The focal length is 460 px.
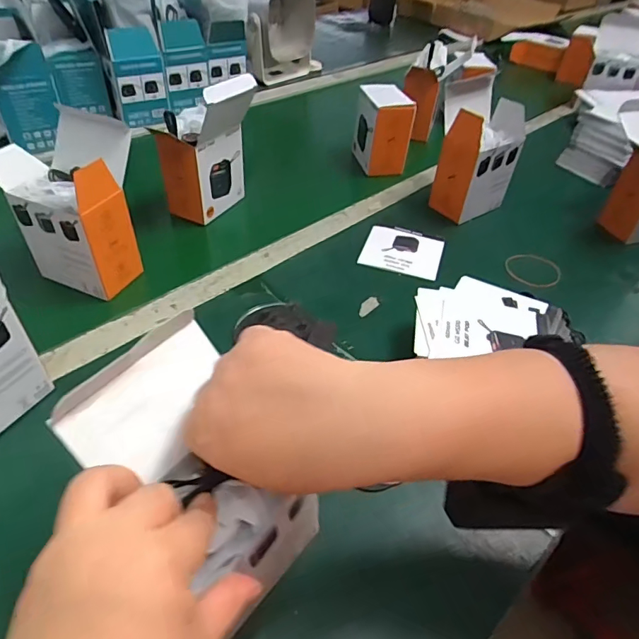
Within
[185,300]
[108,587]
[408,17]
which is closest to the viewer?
[108,587]

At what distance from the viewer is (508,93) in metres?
1.34

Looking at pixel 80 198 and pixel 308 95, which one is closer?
pixel 80 198

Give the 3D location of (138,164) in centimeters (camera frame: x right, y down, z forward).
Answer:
(-23.8, -20.4, 61.0)

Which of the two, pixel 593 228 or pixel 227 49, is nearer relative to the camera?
pixel 593 228

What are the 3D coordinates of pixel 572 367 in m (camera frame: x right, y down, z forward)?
(0.117, 0.022, 0.215)

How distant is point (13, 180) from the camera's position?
1.575ft

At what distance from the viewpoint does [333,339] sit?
0.49 meters

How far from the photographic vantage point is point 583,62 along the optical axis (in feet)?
3.41

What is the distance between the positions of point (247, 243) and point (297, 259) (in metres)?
0.16

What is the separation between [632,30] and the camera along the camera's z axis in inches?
40.24

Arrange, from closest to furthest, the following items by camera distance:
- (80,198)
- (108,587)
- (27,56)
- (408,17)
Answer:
(108,587), (80,198), (27,56), (408,17)

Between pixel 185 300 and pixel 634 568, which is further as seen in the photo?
pixel 634 568

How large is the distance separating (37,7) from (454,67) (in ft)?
2.43

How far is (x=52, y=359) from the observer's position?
0.45 m

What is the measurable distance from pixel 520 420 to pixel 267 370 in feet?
0.38

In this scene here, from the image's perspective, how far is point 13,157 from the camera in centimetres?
48.8

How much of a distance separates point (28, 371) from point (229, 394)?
0.878 ft

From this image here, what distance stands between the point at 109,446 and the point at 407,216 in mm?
541

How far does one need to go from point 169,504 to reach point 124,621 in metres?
0.05

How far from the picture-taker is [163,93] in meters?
0.82

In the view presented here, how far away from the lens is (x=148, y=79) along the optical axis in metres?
0.79

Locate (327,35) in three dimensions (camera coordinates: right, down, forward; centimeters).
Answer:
(2.3, -80.9, 132.6)
